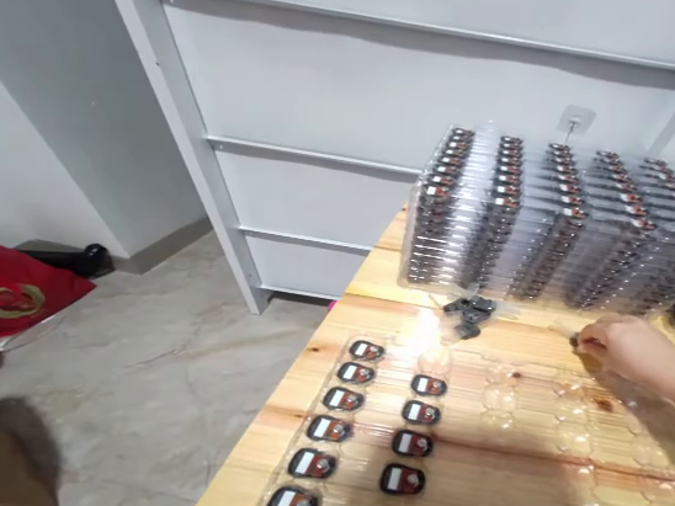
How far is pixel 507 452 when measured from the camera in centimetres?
28.9

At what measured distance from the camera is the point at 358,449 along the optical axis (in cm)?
30.2

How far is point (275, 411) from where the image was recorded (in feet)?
1.169

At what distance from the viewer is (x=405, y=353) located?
0.392 meters

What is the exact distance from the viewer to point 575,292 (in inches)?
17.08

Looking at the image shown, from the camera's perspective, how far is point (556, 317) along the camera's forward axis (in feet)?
1.433

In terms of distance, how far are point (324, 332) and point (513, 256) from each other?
23.9cm

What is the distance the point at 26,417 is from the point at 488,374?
52.76 inches

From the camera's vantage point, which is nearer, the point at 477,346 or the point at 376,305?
the point at 477,346

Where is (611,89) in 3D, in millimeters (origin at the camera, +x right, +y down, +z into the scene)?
(448, -362, 605)

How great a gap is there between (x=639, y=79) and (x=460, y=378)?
68.1 cm

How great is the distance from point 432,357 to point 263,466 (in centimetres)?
18.9

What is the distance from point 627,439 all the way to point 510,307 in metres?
0.221

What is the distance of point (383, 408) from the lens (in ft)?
1.097

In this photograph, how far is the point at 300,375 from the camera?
38.6 cm

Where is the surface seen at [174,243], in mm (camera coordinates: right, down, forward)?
(-585, -34, 1722)

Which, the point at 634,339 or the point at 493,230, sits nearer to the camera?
the point at 634,339

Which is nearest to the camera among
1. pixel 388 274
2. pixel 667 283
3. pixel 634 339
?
pixel 634 339

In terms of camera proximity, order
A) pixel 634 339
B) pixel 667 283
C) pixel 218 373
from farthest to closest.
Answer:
pixel 218 373 > pixel 667 283 > pixel 634 339

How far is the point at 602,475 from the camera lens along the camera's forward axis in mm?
263

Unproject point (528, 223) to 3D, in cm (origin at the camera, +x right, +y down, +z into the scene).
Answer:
(19.8, -4.3, 38.4)

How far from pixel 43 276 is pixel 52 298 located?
0.346ft

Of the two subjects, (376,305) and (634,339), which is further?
(376,305)
